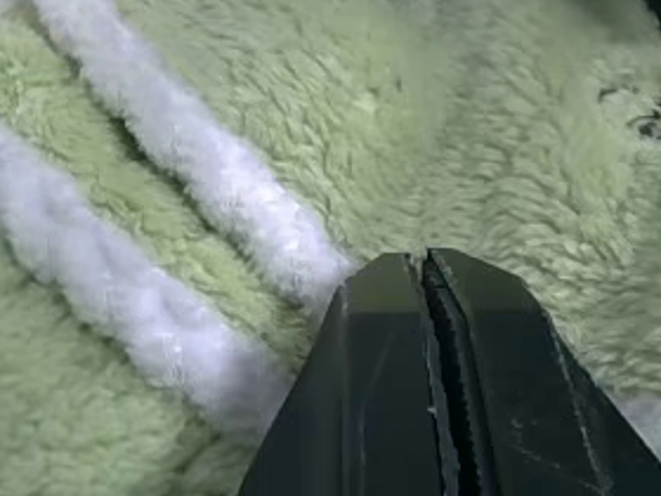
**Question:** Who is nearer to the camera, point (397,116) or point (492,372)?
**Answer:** Point (492,372).

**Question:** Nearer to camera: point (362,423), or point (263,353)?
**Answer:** Point (362,423).

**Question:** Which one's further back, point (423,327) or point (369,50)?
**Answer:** Point (369,50).

